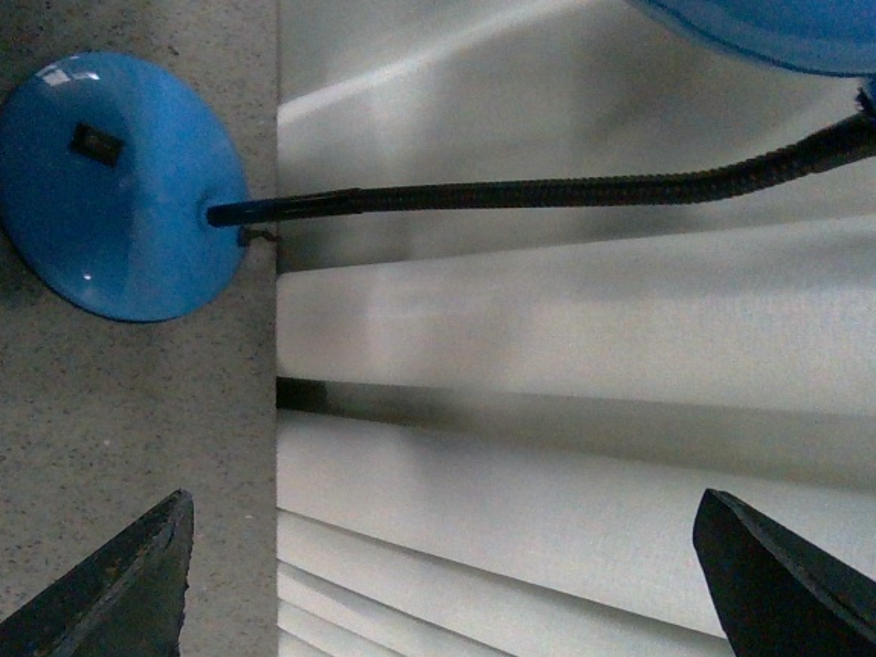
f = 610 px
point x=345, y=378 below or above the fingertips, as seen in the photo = above
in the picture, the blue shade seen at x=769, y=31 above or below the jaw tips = above
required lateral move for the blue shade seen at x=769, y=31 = right
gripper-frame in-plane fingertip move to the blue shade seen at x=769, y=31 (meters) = right 0.061; up 0.069
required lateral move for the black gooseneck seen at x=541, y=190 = right
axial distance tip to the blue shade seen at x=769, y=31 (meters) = 0.050
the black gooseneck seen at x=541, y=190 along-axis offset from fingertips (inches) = 5.6
